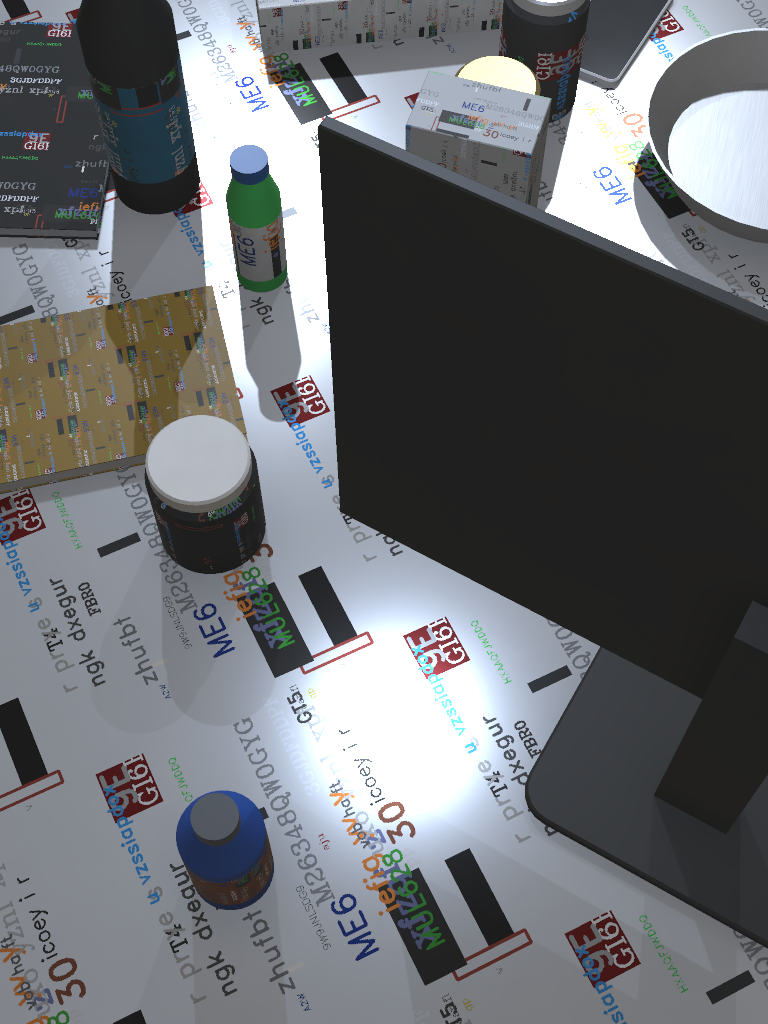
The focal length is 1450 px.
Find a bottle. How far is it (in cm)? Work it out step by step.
Pixel: (256, 221)
Edges: (229, 222), (282, 214)
Span in the image = √((282 - 229)² + (222 - 214)²) = 54 px
Physical span ≈ 4.4 cm
Distance = focal length × physical span / span in the image = 1450 × 4.4 / 54 = 118.1 cm
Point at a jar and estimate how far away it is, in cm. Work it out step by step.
Pixel: (205, 494)
Edges: (153, 509), (258, 479)
Span in the image = √((258 - 153)² + (509 - 479)²) = 109 px
Physical span ≈ 7.8 cm
Distance = focal length × physical span / span in the image = 1450 × 7.8 / 109 = 103.8 cm
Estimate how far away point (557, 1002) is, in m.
0.958
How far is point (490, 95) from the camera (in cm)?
114.7
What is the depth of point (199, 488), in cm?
102.3
